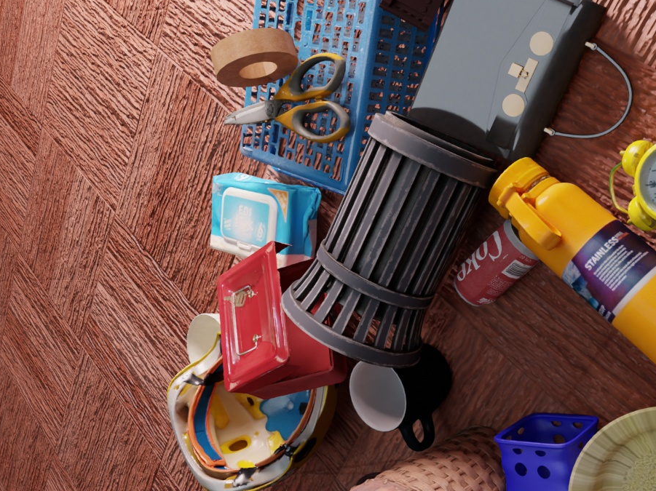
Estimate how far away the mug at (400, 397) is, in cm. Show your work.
Edges: (422, 345), (422, 450)
Actual size ≈ 12.3 cm
Size in pixels = 450 - 345 = 105 px
Focal length ≈ 670 px
Depth = focal length · actual size / size in pixels = 670 · 12.3 / 105 = 78.5 cm
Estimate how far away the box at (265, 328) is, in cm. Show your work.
Edges: (273, 241), (273, 397)
Actual size ≈ 19.2 cm
Size in pixels = 397 - 241 = 156 px
Depth = focal length · actual size / size in pixels = 670 · 19.2 / 156 = 82.5 cm
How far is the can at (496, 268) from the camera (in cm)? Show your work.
Edges: (462, 299), (522, 242)
Actual size ≈ 8.7 cm
Size in pixels = √((522 - 462)² + (299 - 242)²) = 83 px
Depth = focal length · actual size / size in pixels = 670 · 8.7 / 83 = 70.2 cm
